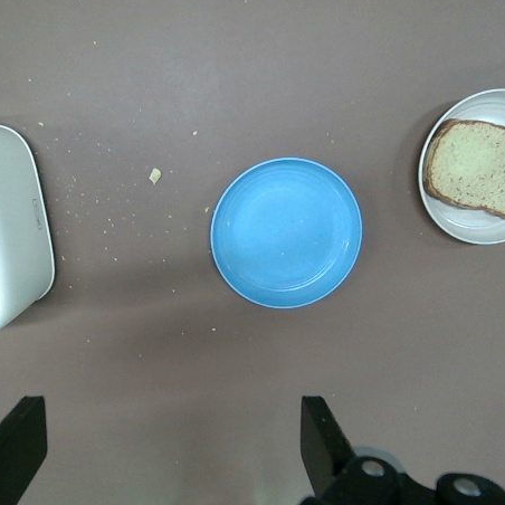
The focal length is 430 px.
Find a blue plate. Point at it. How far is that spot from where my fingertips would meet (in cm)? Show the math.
Where the fingertips would meet: at (175, 405), depth ~ 16.4 cm
Blue plate: at (286, 225), depth ~ 57.7 cm
Forward = object depth - fingertip depth = 57.7 - 16.4 = 41.3 cm
Right of the fingertips ~ 12.2 cm
Down from the fingertips ~ -8.4 cm
Total distance = sqrt(forward**2 + right**2 + down**2) = sqrt(41.3**2 + 12.2**2 + (-8.4)**2) = 43.9 cm
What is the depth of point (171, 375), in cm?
61.7
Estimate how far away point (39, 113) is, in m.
0.546
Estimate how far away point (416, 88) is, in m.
0.555
